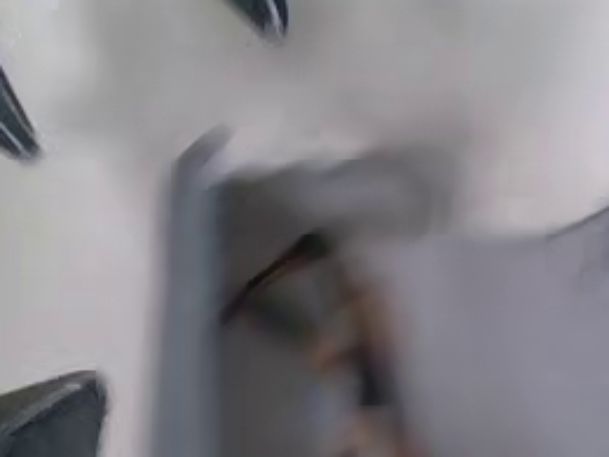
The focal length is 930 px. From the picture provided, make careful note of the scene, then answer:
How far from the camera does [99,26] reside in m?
0.234

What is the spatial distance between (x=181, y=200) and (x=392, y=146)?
49mm

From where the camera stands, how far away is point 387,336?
7.33 inches

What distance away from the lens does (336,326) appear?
0.187 m

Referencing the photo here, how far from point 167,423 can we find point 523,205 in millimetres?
90

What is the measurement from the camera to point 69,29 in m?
0.233

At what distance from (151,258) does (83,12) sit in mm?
75

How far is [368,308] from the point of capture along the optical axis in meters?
0.190

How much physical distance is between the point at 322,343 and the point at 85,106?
0.082m

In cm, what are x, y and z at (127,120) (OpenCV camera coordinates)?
(-4.0, -2.4, 21.7)

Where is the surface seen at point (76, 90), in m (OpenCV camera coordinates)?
(-0.054, -0.032, 0.223)

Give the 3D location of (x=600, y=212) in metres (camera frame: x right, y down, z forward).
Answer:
(0.064, -0.003, 0.201)

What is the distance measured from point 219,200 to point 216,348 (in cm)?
3.6

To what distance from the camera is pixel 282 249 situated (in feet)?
0.647

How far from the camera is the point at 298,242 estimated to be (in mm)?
199

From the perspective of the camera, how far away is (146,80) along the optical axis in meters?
0.224

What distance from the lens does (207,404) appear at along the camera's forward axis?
0.178 m
